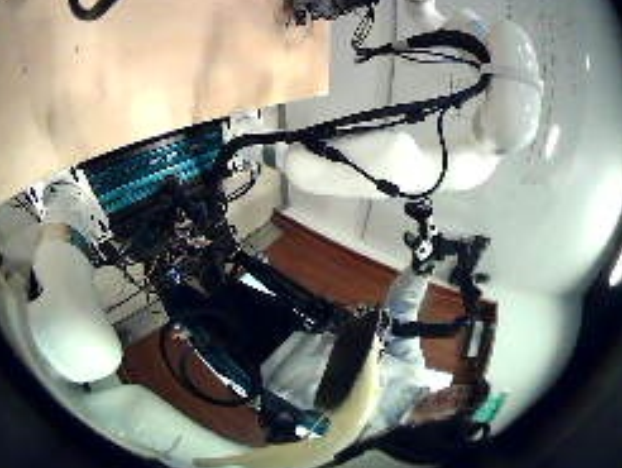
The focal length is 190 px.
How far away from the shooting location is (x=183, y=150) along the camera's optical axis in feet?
1.12

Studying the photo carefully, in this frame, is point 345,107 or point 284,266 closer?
point 345,107

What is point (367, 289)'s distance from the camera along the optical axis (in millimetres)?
1623

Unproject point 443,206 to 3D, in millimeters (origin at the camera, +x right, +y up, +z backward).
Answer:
(807, 98, -1058)

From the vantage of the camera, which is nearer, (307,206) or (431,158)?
(431,158)

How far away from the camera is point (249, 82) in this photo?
1.048 ft

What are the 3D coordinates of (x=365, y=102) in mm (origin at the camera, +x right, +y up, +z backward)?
(343, 732, -915)

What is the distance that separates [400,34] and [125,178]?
1251 millimetres

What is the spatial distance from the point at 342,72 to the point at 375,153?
105.8 centimetres

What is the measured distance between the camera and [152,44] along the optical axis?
13.2 cm

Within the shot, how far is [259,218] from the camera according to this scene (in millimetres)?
1830

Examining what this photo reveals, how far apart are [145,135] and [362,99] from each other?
1.11 metres

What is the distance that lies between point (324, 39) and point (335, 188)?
60.0 cm

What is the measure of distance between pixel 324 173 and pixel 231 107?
280mm

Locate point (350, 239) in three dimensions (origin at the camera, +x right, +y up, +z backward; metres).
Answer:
(0.336, -0.053, -1.726)

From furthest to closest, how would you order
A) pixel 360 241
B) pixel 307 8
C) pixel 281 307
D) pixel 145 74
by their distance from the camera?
pixel 360 241
pixel 281 307
pixel 307 8
pixel 145 74

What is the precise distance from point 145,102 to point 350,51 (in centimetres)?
110.7

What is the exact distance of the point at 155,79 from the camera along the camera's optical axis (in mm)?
177

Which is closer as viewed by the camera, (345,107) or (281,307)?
(281,307)

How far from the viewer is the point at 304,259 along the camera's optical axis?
6.003 feet

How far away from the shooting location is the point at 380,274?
1.66 m

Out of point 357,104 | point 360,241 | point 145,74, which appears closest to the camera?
point 145,74

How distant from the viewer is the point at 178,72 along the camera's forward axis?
19.7cm
